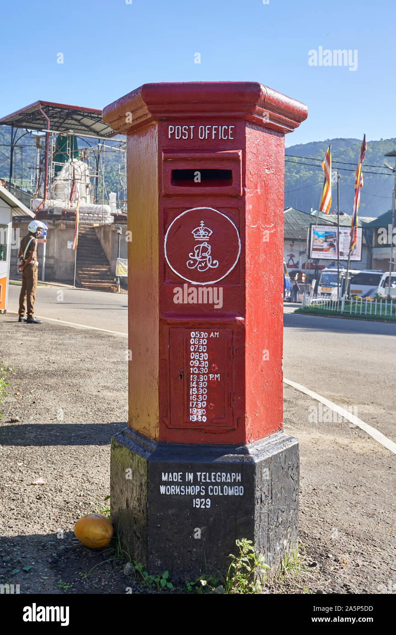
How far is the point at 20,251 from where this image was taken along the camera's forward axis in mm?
12242

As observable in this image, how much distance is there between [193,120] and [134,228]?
0.64 metres

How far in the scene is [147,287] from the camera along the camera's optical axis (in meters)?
2.81

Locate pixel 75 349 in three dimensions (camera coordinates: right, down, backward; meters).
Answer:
(-2.02, 0.52, -9.44)

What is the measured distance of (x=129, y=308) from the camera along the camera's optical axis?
310cm

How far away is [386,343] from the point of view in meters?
12.9

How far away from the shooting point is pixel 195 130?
2607 millimetres

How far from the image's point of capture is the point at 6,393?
618 cm

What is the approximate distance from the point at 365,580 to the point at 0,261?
13.1 meters

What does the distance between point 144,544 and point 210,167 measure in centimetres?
177

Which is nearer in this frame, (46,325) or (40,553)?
(40,553)

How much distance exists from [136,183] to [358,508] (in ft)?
7.90

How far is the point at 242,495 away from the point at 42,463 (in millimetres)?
2045

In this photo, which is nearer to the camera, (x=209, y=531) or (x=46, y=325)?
(x=209, y=531)

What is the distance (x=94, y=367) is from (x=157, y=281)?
551 centimetres

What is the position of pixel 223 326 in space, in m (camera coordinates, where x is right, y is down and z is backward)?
(0.12, 0.04, -2.64)

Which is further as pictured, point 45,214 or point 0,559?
point 45,214

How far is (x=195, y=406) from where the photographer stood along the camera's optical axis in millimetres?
2676

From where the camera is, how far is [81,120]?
37562mm

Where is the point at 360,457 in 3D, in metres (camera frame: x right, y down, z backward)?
(1.33, 1.15, -4.68)

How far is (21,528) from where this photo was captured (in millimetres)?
3094
